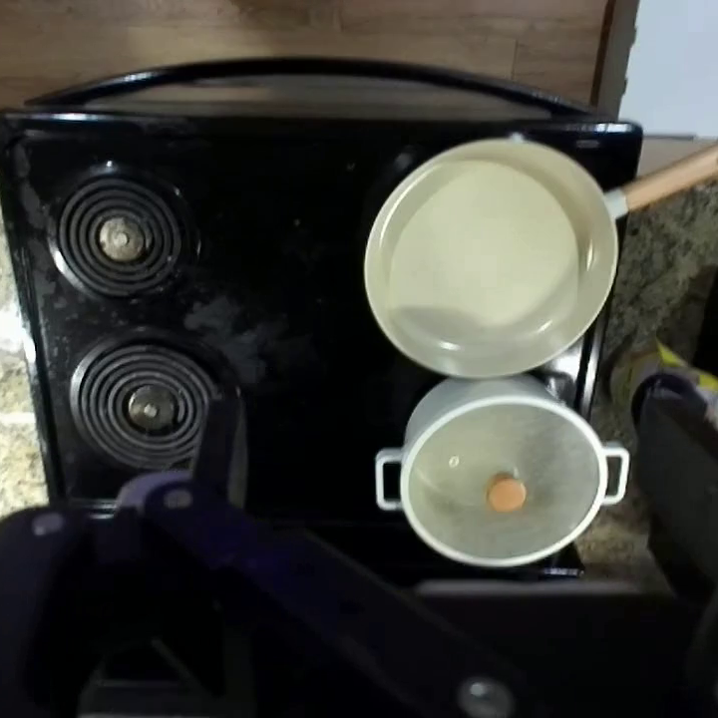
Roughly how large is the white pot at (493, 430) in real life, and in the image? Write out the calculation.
Physical size: about 24.0 cm
Edge pixels: (440, 552), (558, 401)
Size in pixels = sqrt((558 - 440)^2 + (552 - 401)^2) = 192 px
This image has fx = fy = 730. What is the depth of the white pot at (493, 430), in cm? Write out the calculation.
Distance from the camera = focal length * physical size / size in pixels = 730 * 24.0 / 192 = 91.2 cm
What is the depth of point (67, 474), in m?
0.852
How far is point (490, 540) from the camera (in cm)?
93.6
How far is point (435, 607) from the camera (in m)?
0.097
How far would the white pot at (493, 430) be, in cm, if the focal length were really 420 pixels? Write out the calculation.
Distance from the camera = focal length * physical size / size in pixels = 420 * 24.0 / 192 = 52.5 cm
